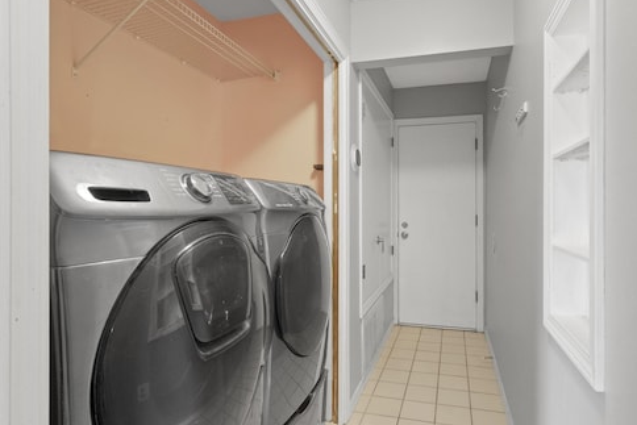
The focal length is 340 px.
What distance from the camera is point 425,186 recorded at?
3.29 meters

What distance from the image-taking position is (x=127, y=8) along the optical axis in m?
1.53

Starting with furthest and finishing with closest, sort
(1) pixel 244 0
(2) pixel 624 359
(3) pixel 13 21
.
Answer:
(1) pixel 244 0 > (2) pixel 624 359 > (3) pixel 13 21

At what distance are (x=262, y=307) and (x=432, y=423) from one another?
4.97 feet

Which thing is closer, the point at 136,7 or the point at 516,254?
the point at 136,7

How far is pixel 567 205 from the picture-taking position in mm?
1033

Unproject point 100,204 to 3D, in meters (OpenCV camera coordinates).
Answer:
(-0.35, -0.01, 0.60)

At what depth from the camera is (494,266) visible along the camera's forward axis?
255 cm

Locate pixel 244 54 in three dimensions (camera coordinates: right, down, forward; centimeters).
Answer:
(-38, -85, 183)

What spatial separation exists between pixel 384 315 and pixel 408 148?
165cm

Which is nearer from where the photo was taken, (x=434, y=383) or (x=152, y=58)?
(x=152, y=58)

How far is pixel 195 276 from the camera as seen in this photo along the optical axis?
0.77 meters

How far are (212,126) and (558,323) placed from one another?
207 centimetres

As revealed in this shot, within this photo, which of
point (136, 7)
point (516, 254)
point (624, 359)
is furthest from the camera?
point (516, 254)

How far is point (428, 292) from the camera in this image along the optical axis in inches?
131

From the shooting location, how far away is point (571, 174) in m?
1.03

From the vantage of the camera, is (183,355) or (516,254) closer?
(183,355)

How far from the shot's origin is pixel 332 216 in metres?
1.90

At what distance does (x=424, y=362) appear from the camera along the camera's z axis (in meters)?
2.61

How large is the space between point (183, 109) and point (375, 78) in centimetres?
145

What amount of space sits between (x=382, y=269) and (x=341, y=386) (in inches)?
45.5

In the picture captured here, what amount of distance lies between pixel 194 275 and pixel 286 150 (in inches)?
56.9

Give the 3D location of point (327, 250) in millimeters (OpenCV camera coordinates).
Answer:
(53, 180, 1620)
